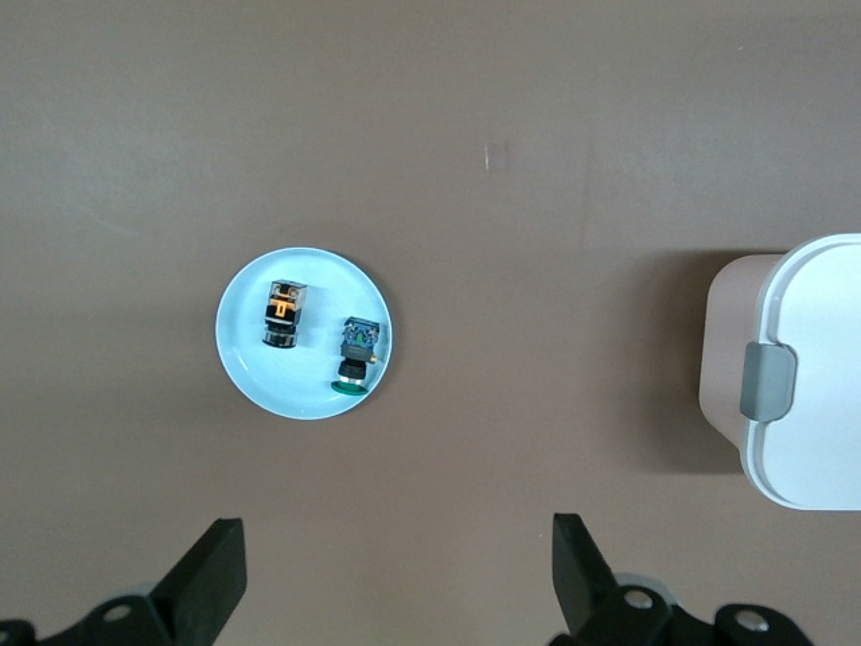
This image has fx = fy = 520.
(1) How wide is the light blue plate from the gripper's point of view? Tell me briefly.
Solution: It's about 188 mm across.
